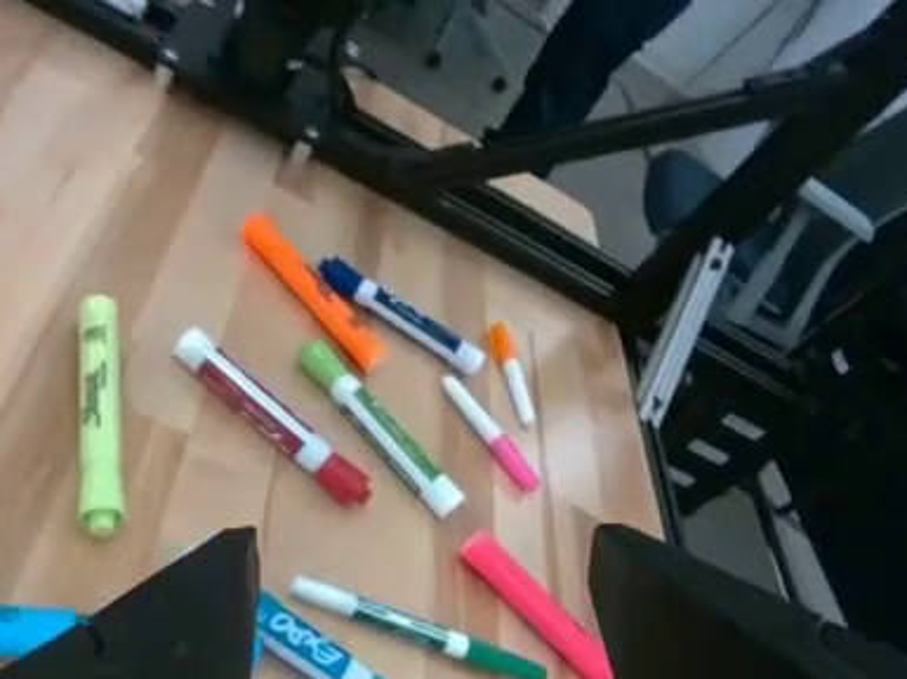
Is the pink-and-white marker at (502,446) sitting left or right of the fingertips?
right
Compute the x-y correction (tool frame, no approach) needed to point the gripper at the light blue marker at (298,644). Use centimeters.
3.7 to the left and 13.0 down
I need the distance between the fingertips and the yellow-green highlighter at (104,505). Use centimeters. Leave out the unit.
22.1
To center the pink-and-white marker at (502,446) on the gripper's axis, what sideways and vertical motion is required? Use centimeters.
7.3 to the right and 11.1 down
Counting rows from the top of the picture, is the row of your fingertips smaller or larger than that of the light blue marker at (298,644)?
smaller
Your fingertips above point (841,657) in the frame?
yes
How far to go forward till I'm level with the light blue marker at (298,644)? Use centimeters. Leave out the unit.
16.3
